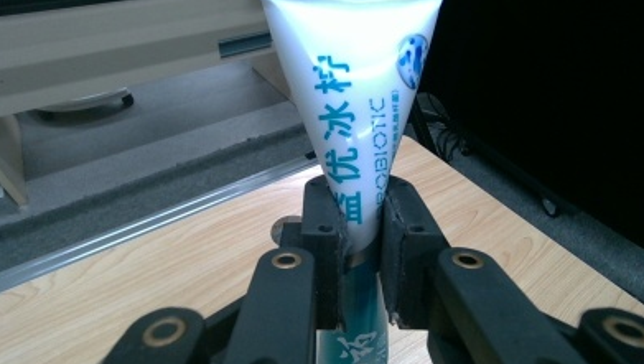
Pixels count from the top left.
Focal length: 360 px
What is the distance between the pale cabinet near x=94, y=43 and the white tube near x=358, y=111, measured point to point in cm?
132.2
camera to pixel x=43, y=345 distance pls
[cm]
31.0
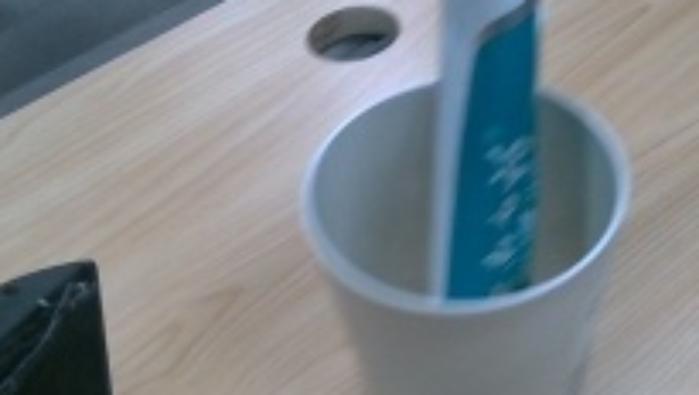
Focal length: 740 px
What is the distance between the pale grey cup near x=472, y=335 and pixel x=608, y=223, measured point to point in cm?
4.3
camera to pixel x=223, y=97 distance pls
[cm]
37.6
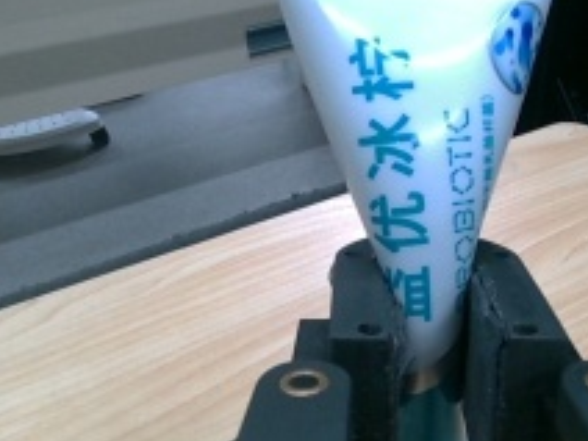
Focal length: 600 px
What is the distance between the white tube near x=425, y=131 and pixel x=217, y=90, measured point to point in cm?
217.2
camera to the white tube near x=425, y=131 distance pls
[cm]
7.8
